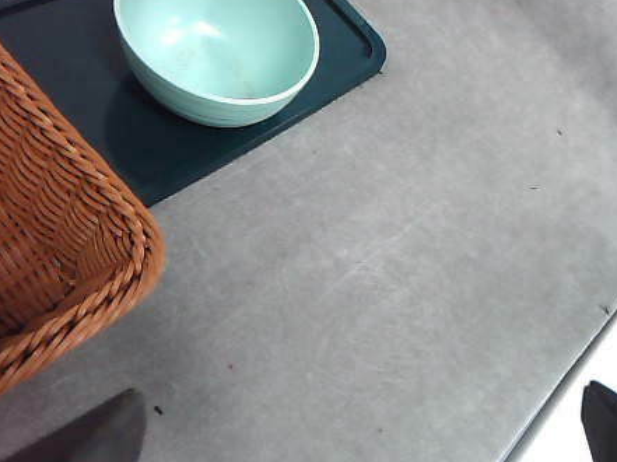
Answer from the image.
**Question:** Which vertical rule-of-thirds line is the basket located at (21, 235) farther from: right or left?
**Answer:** Right.

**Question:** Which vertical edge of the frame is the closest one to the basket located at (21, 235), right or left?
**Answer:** Left.

